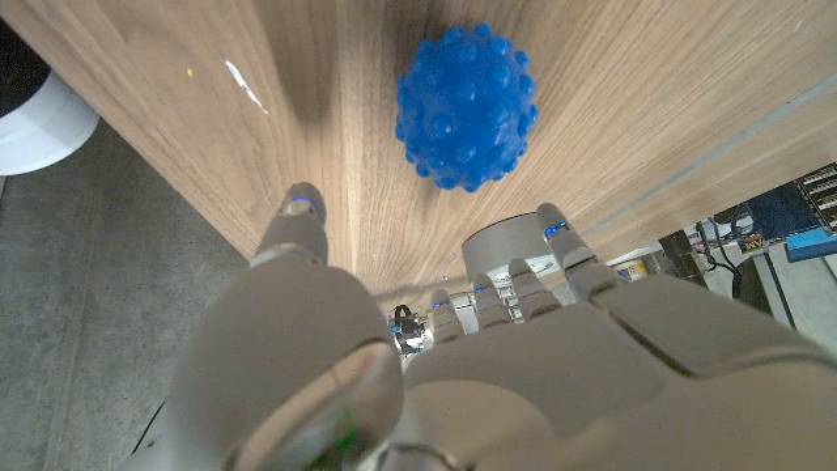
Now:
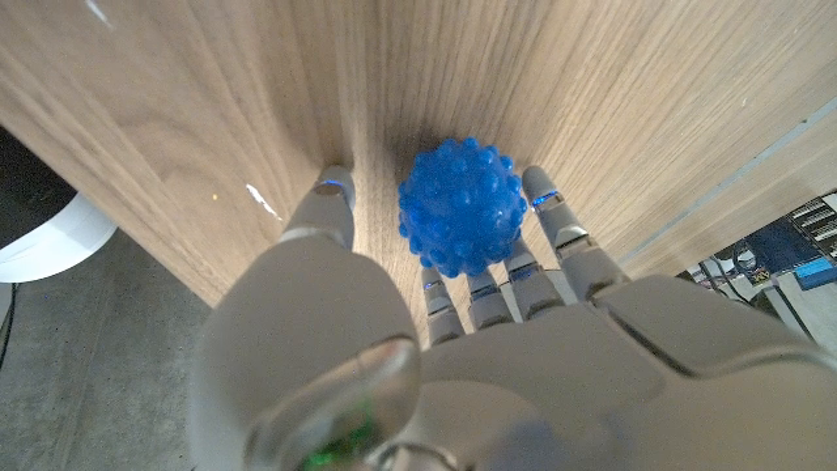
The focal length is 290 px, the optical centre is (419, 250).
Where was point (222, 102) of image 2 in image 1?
out of view
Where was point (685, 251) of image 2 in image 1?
[685, 209]
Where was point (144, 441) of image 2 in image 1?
[147, 346]
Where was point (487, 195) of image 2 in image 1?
[495, 91]
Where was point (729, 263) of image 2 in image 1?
[726, 228]
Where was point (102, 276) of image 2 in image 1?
[91, 186]
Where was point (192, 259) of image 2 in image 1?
[172, 151]
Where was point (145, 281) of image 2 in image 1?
[136, 196]
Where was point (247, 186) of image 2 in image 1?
[227, 63]
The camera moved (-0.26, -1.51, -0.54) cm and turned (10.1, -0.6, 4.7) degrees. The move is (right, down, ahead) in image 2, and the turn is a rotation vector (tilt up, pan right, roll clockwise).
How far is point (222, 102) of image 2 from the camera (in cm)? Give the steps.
In image 1: out of view, so can't triangulate
Depth ~ 10.6 cm
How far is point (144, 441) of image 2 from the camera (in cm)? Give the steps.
In image 1: (147, 346)
Lens distortion: small, but non-square pixels can throw off triangulation
Depth ~ 77.5 cm
